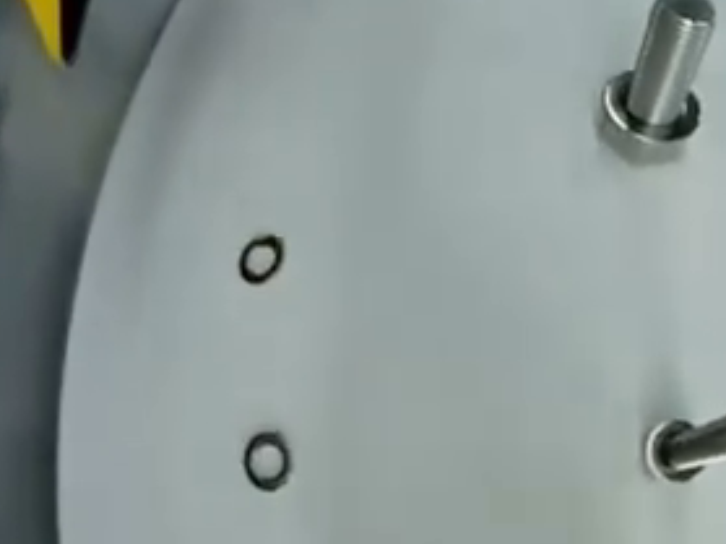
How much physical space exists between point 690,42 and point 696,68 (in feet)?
0.047

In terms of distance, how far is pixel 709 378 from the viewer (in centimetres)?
14.4

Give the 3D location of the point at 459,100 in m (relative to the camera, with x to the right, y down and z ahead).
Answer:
(0.034, -0.068, 0.210)

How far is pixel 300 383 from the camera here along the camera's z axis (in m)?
0.181

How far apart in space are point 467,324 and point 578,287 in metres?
0.038

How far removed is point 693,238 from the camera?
163mm

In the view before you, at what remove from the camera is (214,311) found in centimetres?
20.2

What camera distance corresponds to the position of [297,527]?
0.163m

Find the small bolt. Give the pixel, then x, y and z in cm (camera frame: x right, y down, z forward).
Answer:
(706, 443), at (7.9, 3.9, 10.6)

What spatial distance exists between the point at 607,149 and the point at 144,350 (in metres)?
0.190

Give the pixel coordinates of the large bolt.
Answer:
(662, 74)

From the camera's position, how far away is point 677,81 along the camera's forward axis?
147 millimetres

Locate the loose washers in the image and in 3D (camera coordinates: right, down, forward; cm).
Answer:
(269,459), at (-3.3, 5.9, 17.4)

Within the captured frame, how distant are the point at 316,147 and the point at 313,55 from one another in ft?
0.182

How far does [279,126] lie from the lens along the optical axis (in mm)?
229

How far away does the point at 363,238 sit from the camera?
195 millimetres

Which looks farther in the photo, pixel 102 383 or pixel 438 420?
pixel 102 383

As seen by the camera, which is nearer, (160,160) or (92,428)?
(92,428)

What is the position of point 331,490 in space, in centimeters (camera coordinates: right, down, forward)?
(-1.2, 6.7, 16.4)

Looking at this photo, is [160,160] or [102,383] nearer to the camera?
[102,383]
